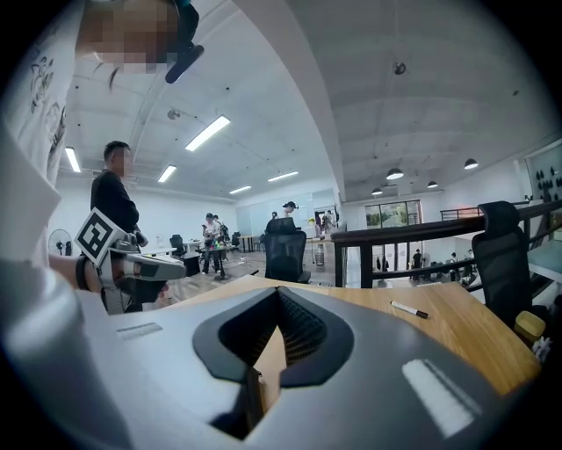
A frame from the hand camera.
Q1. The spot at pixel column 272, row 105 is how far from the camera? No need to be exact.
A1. Estimated at 2.3 metres.

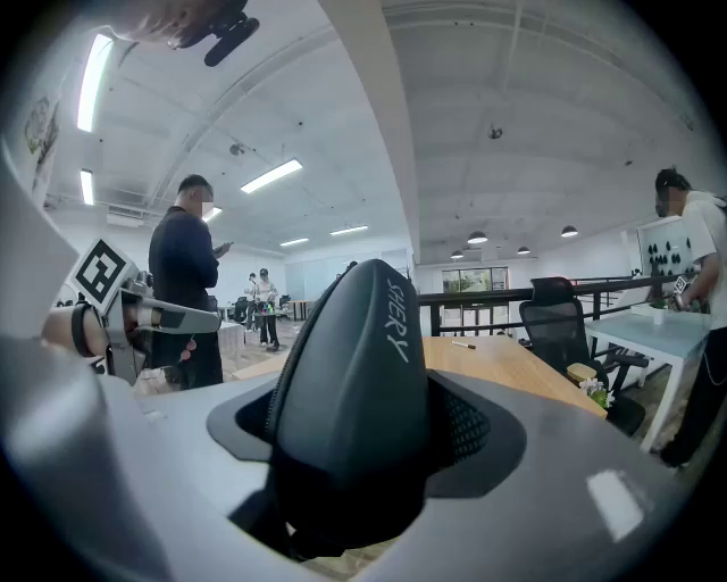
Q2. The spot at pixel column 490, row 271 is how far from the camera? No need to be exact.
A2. Estimated at 5.7 metres.

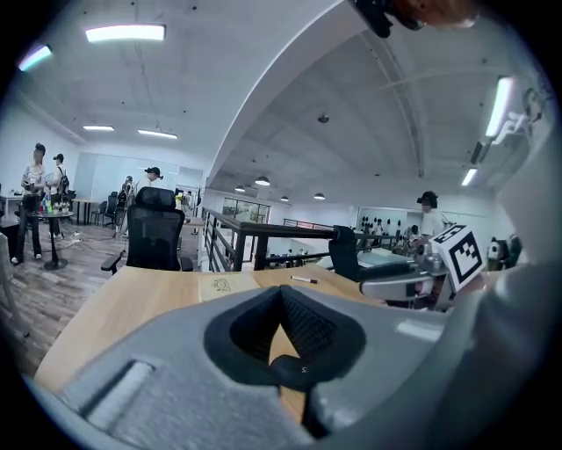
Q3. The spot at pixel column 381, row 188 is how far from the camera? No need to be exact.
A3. Estimated at 4.8 metres.

